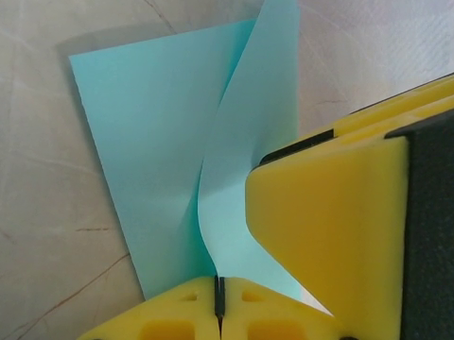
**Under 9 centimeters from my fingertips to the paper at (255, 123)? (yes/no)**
Yes

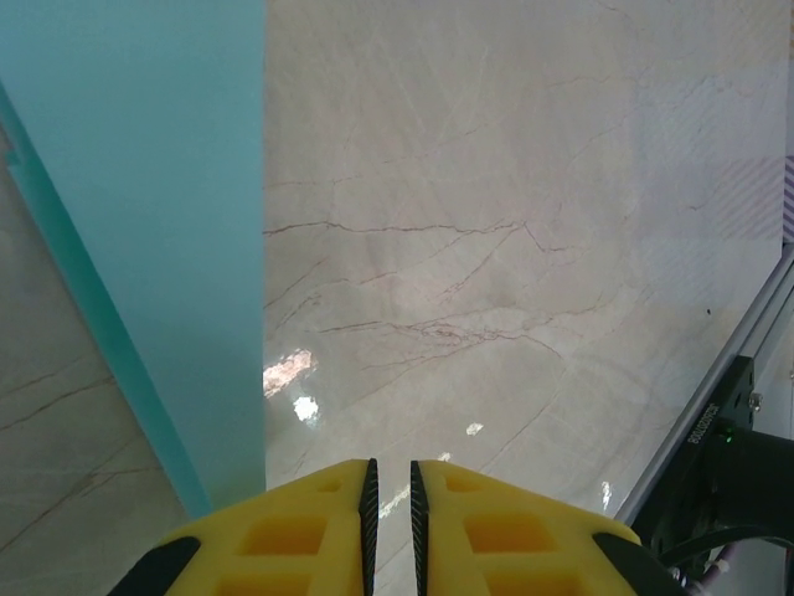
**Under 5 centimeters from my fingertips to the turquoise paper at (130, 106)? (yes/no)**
No

